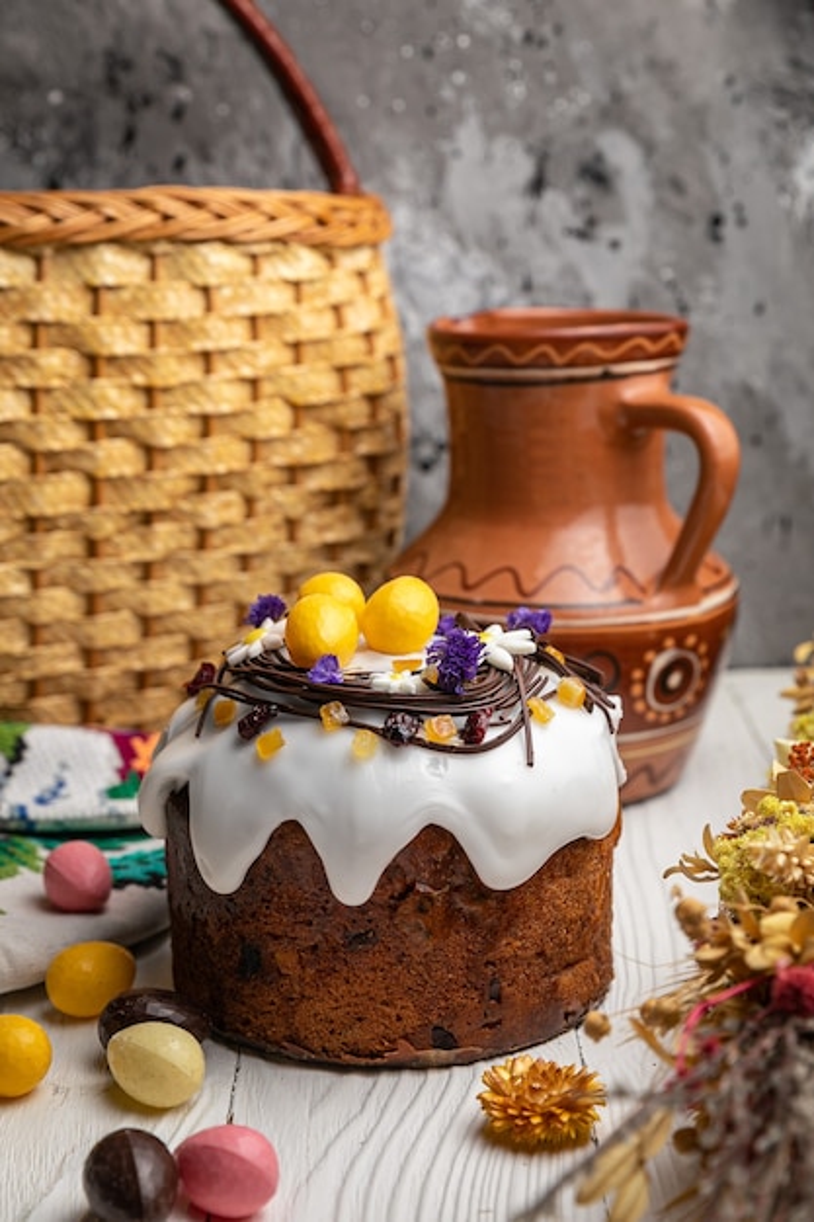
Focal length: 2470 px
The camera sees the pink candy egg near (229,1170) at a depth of 64.9 centimetres.
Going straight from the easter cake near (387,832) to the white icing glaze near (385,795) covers 1.1 centimetres.
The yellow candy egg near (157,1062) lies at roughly 69.7 centimetres from the camera.
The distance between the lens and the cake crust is 71.8 centimetres.
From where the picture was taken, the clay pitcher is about 92.8 centimetres away.
